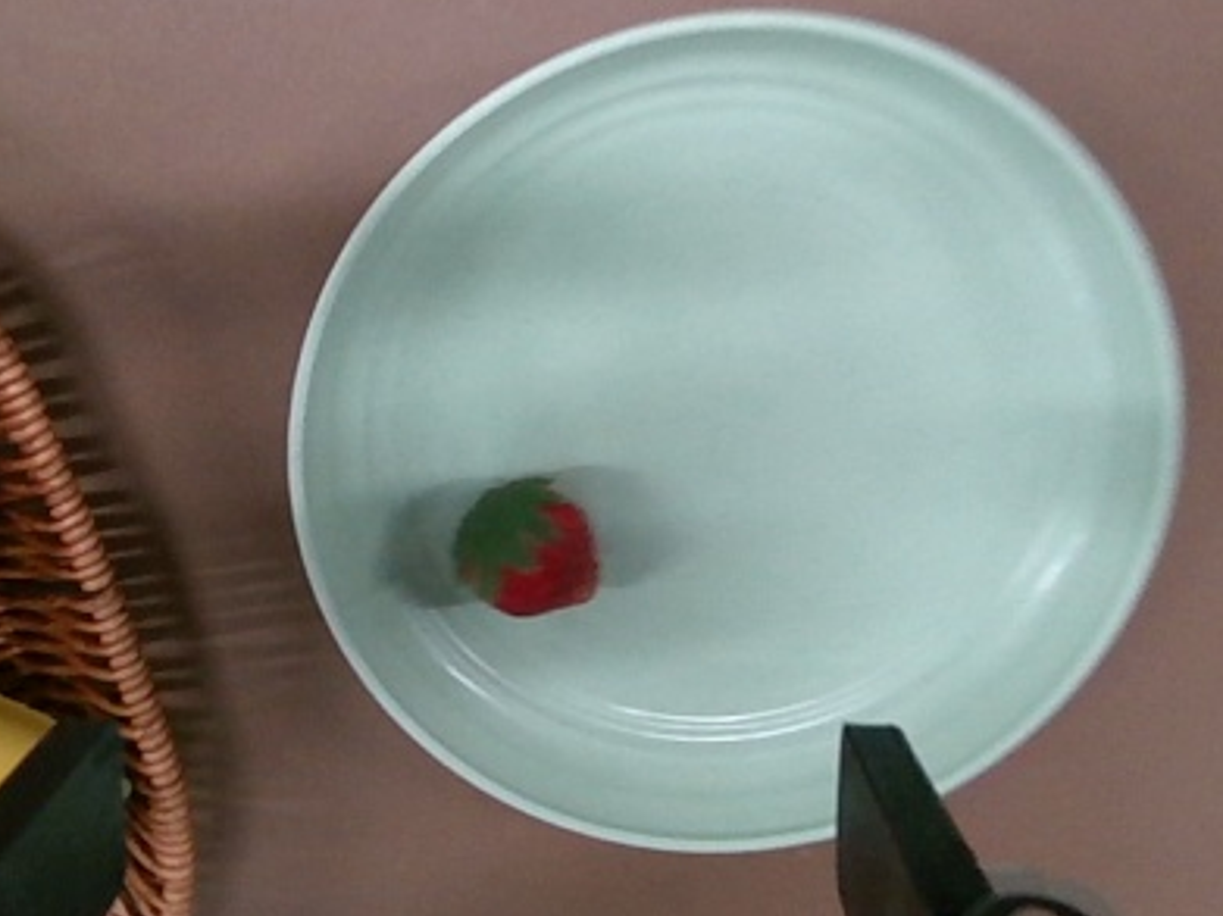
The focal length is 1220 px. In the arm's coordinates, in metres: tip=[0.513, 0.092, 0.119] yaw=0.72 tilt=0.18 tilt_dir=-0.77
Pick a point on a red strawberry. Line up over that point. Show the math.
Red strawberry: pixel (527, 558)
Where the gripper would land: (506, 413)
Error right in the image ≈ 0.004 m
Error up in the image ≈ -0.025 m
Image right, in the arm's axes = (cos(yaw), sin(yaw)) = (cos(0.72), sin(0.72)) = (0.752, 0.659)
Image up, in the arm's axes = (-sin(yaw), cos(yaw)) = (-0.659, 0.752)
Move = error right × image right + error up × image up = 0.004 × (0.752, 0.659) + (-0.025) × (-0.659, 0.752) = (0.019, -0.016) m
Target = tip + move = (0.513, 0.092) + (0.019, -0.016) = (0.532, 0.076) m
Length of the move = √(0.019² + (-0.016)²) = 0.025 m
Already lined up (within 0.02 m)? 0.025 ≥ 0.02, so no
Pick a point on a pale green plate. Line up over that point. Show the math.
Pale green plate: pixel (761, 276)
Where the gripper would land: (506, 413)
Error right in the image ≈ 0.060 m
Error up in the image ≈ 0.032 m
Image right, in the arm's axes = (cos(yaw), sin(yaw)) = (cos(0.72), sin(0.72)) = (0.752, 0.659)
Image up, in the arm's axes = (-sin(yaw), cos(yaw)) = (-0.659, 0.752)
Move = error right × image right + error up × image up = 0.060 × (0.752, 0.659) + 0.032 × (-0.659, 0.752) = (0.024, 0.064) m
Target = tip + move = (0.513, 0.092) + (0.024, 0.064) = (0.537, 0.156) m
Length of the move = √(0.024² + 0.064²) = 0.068 m
Already lined up (within 0.02 m)? 0.068 ≥ 0.02, so no
